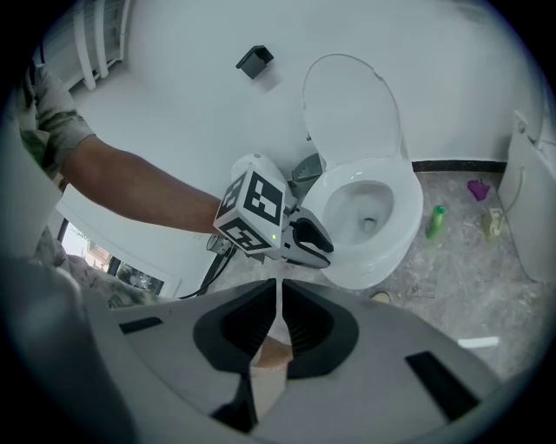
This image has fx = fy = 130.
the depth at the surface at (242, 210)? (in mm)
Approximately 123 mm

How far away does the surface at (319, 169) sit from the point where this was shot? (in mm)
Approximately 1046 mm

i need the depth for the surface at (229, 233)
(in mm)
Approximately 159 mm

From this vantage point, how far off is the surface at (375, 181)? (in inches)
Approximately 19.3 in

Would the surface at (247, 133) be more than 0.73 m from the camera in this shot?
Yep

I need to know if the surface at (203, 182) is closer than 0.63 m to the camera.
Nope

